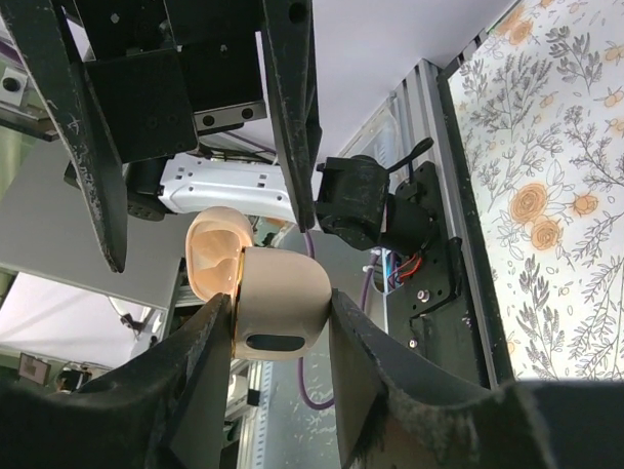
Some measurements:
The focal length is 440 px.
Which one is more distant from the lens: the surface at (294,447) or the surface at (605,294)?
the surface at (294,447)
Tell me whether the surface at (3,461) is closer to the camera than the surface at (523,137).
yes
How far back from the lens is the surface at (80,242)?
Roughly 193.7 cm from the viewpoint.
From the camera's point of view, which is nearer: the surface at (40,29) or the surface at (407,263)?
The surface at (40,29) sits closer.
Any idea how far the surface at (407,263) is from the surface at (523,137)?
Close to 18.5 cm.
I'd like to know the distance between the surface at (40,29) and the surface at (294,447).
roughly 63.6 cm
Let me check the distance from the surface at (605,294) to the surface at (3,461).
roughly 38.9 cm
